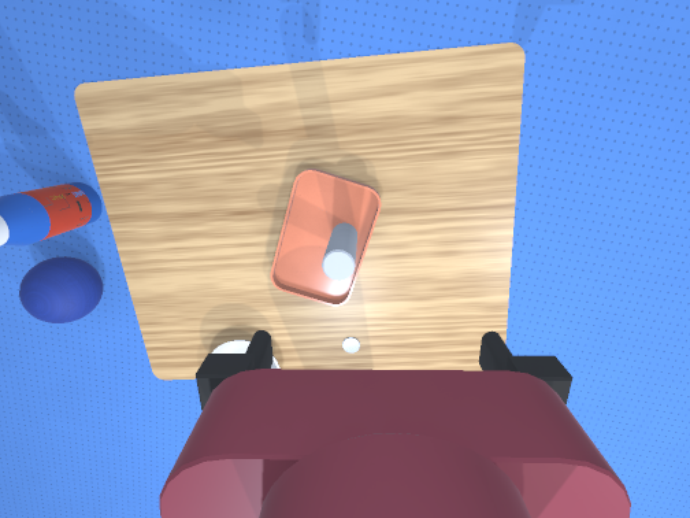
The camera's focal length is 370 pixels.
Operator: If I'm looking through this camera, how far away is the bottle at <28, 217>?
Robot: 29.6 cm
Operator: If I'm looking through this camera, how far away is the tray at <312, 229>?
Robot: 36.7 cm
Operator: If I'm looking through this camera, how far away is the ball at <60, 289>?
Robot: 34.5 cm
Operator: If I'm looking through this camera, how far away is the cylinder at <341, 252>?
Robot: 28.3 cm
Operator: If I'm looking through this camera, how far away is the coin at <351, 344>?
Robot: 41.1 cm
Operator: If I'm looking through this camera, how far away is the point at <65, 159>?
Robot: 36.1 cm
